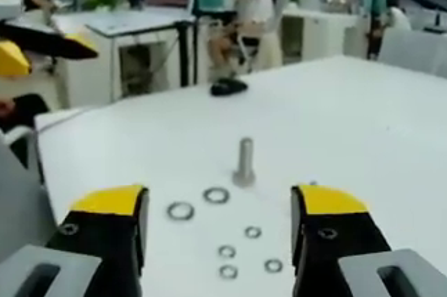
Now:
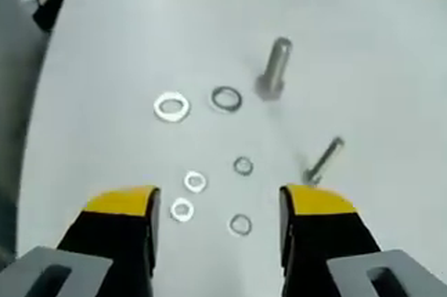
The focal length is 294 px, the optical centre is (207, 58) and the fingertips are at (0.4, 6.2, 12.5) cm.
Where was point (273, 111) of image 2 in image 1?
[254, 193]
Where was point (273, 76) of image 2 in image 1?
[245, 168]
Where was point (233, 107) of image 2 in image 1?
[223, 199]
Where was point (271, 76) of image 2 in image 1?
[244, 169]
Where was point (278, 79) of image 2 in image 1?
[250, 169]
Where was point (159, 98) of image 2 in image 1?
[164, 208]
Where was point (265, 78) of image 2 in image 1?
[239, 171]
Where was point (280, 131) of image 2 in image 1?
[265, 206]
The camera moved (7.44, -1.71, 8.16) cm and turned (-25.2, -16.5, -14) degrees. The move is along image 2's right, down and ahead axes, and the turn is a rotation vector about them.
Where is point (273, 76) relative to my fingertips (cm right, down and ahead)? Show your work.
Match in image 1: (245, 168)
Lens distortion: small
Corrected for the turn = (245, 168) rotated by (25.2, 16.5, 14) degrees = (318, 53)
Disparity in x = 318 - 273 = 45 px
Pixels from centre = 318 - 207 = 111 px
Depth = (focal length · move right - pixels from centre · move ahead) / disparity = (294 · 7.44 - 111 · 8.16) / 45 = (2187.36 - 905.76) / 45 = 1281.6 / 45 = 28.5 cm
Right of the camera = (x - centre x) · depth / focal length = (273 - 207) · 28.5 / 294 = 6.4 cm
Down from the camera = (y - centre y) · depth / focal length = (76 - 58) · 28.5 / 294 = 1.7 cm
From the fingertips = (right, down, depth) - fingertips = (6.4, 1.7, 28.5) - (0.4, 6.2, 12.5) = (6.0, -4.5, 16.0) cm
Between the fingers? no
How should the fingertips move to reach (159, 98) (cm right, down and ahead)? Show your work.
Match in image 1: (164, 208)
Lens distortion: too large to triangulate
Estimated depth ≈ 29.0 cm
Right of the camera = (x - centre x) · depth / focal length = (159 - 207) · 29.0 / 294 = -4.7 cm
Down from the camera = (y - centre y) · depth / focal length = (98 - 58) · 29.0 / 294 = 3.9 cm
From the fingertips = (right, down, depth) - fingertips = (-4.7, 3.9, 29.0) - (0.4, 6.2, 12.5) = (-5.1, -2.3, 16.5) cm
Between the fingers? no
